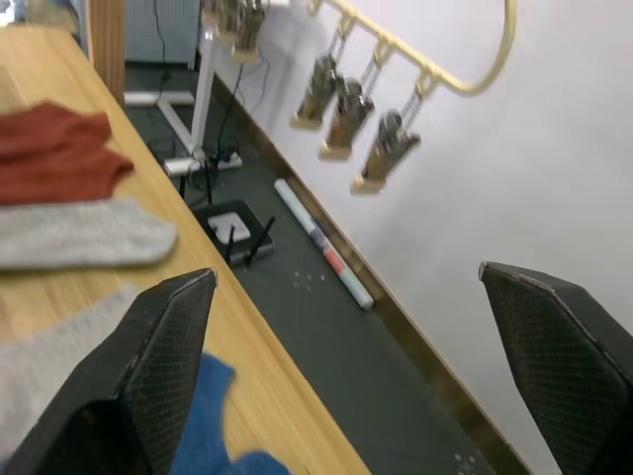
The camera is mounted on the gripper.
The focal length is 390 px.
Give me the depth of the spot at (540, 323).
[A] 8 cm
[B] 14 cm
[A] 8 cm
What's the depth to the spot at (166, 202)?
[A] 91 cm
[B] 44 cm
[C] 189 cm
[B] 44 cm
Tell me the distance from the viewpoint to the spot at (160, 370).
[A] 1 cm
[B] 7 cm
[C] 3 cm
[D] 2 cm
[B] 7 cm
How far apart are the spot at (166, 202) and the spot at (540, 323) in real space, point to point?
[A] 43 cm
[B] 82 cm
[A] 43 cm
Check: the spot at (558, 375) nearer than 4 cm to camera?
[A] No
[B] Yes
[A] No
